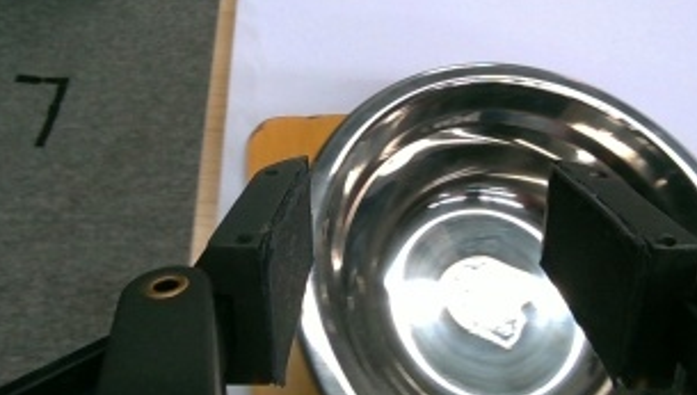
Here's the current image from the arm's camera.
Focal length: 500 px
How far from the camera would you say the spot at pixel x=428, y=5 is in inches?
9.8 inches
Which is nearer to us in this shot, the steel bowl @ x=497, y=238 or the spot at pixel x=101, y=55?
the steel bowl @ x=497, y=238
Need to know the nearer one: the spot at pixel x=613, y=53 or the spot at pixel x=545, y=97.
the spot at pixel x=545, y=97
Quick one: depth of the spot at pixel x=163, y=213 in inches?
36.8 inches
